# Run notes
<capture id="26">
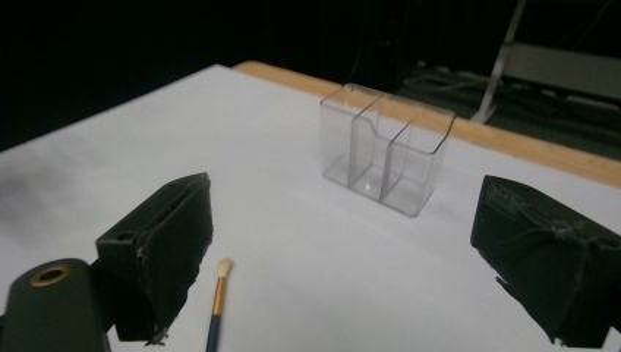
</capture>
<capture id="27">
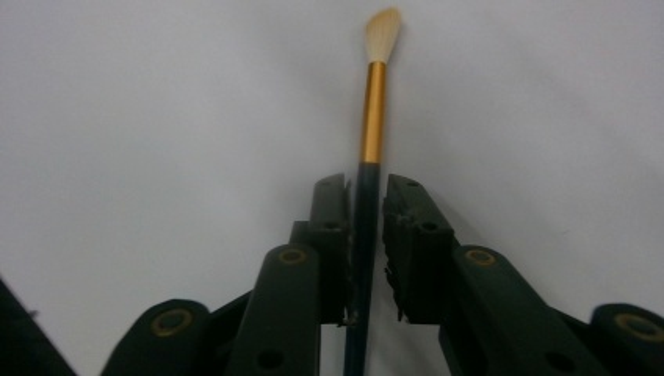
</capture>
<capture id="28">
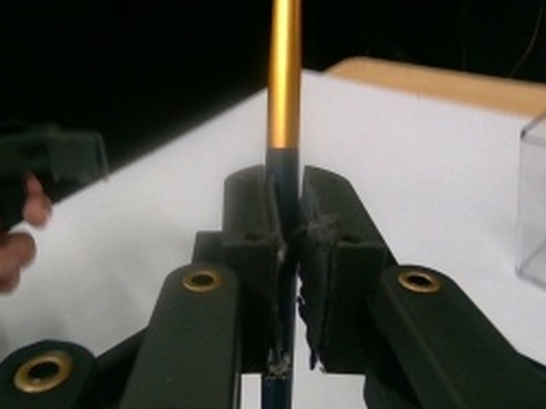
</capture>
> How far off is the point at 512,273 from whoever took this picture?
Around 31.3 centimeters.
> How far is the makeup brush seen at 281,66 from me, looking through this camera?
8.6 centimeters from the camera.
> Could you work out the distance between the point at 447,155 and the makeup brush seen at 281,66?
Roughly 37.6 centimeters.
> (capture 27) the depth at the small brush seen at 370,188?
The depth is 9.4 centimeters.
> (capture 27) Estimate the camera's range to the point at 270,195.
Approximately 12.1 centimeters.
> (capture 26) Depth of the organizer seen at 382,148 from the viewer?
Maybe 31.8 centimeters.
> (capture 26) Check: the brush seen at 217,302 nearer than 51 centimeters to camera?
yes
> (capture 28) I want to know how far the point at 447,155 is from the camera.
The depth is 43.0 centimeters.
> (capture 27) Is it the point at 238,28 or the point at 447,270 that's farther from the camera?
The point at 238,28 lies farther out.
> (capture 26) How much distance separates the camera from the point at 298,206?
Depth: 36.4 centimeters.
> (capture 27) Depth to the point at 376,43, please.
11.9 centimeters.
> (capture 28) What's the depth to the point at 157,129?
108.6 centimeters.
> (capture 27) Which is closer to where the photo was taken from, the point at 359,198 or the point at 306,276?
Should be the point at 306,276.
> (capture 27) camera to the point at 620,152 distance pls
11.8 centimeters, roughly.
